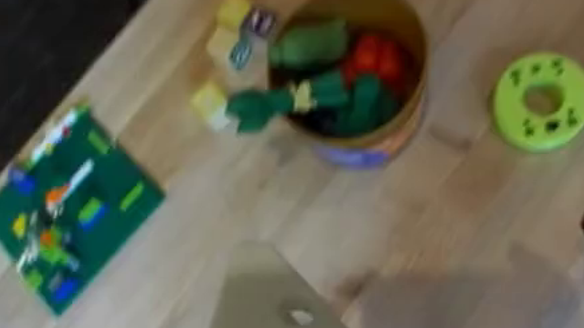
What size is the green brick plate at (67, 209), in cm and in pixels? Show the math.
Real span ≈ 16.4 cm
Edge pixels: (15, 261), (125, 151)
Span in pixels = √((125 − 15)² + (261 − 151)²) = 156 px
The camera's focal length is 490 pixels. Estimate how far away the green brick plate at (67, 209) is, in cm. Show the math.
Depth = focal length × real span / span in pixels = 490 × 16.4 / 156 = 51.5 cm
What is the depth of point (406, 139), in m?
0.45
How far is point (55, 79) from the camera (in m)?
1.71
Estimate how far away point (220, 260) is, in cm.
48.9
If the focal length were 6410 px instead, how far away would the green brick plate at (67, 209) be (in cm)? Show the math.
Depth = focal length × real span / span in pixels = 6410 × 16.4 / 156 = 673.9 cm
